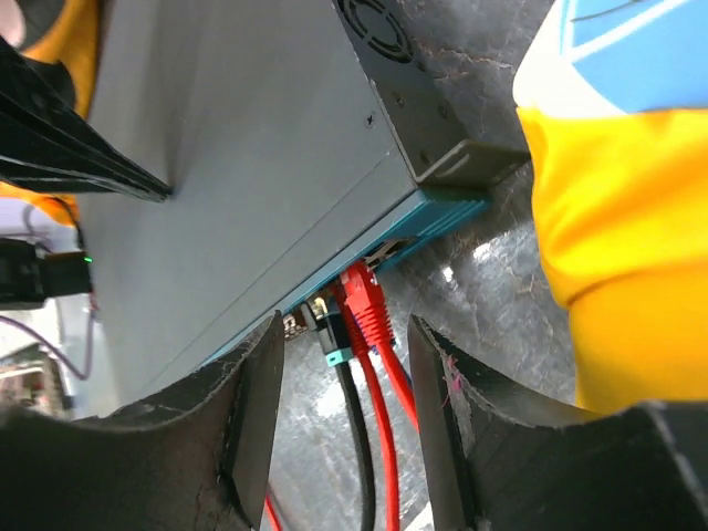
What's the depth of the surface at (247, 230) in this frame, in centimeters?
21.2 centimeters

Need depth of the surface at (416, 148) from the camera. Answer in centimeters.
13.8 centimeters

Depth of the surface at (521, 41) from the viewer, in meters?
0.155 meters

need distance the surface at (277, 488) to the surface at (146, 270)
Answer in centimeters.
19.5 centimeters

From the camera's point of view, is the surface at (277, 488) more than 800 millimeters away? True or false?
false

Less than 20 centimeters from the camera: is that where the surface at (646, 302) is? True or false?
true

